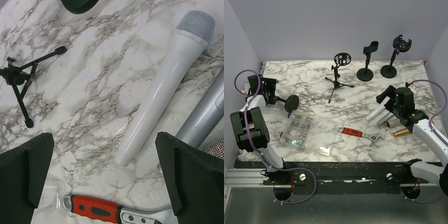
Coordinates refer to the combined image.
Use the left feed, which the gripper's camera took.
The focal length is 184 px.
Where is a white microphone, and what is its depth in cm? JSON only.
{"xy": [166, 89], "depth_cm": 24.2}
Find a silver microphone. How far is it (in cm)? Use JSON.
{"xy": [222, 93], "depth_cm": 20.6}
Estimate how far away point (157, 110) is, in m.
0.253
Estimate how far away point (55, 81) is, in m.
0.395
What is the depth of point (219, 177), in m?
0.062
